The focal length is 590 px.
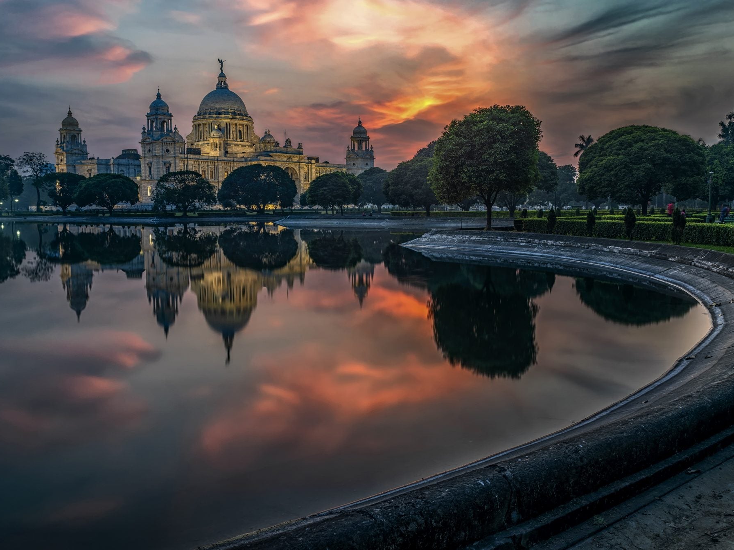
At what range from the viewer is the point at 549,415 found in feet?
34.8

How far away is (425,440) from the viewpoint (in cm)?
951

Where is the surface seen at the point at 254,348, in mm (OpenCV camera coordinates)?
(-2955, 1942, 15532)

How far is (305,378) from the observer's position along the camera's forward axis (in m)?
13.0

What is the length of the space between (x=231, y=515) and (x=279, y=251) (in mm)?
37557

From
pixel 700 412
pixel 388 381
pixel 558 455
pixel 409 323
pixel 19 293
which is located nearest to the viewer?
pixel 558 455

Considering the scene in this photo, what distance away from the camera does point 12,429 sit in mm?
9985

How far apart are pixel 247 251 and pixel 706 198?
175ft

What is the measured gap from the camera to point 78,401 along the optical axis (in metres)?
11.4

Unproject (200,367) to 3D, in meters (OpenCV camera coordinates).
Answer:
(-3.86, 2.14, 13.68)

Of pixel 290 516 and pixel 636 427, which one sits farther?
pixel 290 516

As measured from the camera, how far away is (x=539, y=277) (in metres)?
28.8

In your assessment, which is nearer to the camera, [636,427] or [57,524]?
[636,427]

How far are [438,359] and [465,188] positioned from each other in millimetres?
35292

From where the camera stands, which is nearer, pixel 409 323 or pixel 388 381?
pixel 388 381

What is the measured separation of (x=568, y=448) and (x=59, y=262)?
122 ft

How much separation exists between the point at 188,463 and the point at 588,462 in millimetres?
5852

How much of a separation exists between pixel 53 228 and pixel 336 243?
156 ft

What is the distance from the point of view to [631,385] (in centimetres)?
1213

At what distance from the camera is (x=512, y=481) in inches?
191

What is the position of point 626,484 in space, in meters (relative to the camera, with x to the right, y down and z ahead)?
(2.35, 1.90, 5.35)

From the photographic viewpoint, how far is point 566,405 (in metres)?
11.0

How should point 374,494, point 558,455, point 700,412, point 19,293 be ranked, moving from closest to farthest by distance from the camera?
1. point 558,455
2. point 700,412
3. point 374,494
4. point 19,293
